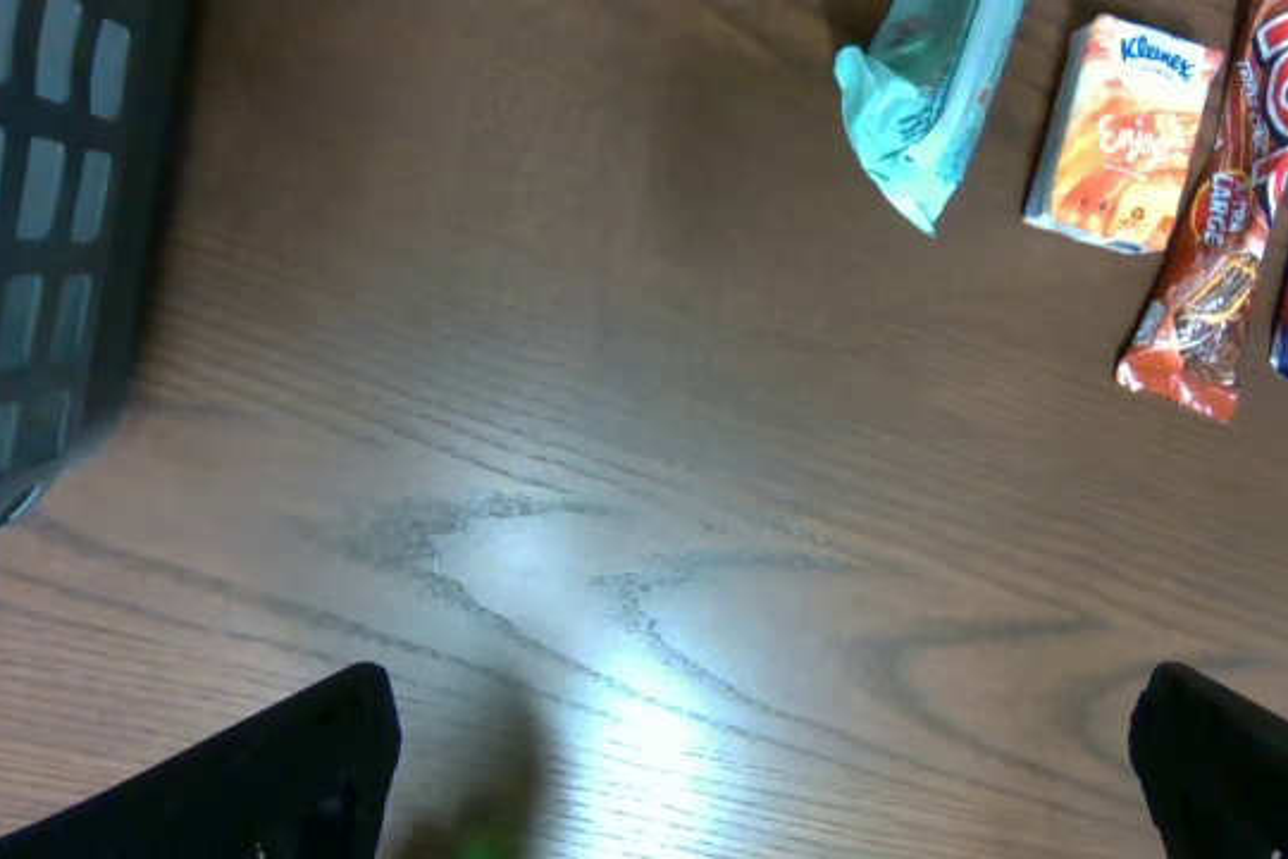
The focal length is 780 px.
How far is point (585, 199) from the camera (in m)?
0.289
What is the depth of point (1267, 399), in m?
0.337
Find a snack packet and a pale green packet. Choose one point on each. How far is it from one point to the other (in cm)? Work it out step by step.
Snack packet: at (1141, 72), depth: about 27.4 cm
Pale green packet: at (917, 84), depth: about 25.6 cm
Offset in the image plane: about 8.5 cm
Depth offset = 27.4 - 25.6 = 1.8 cm
Distance = sqrt(offset in the image plane^2 + depth offset^2) = sqrt(8.5^2 + 1.8^2) = 8.7 cm
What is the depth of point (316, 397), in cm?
29.0
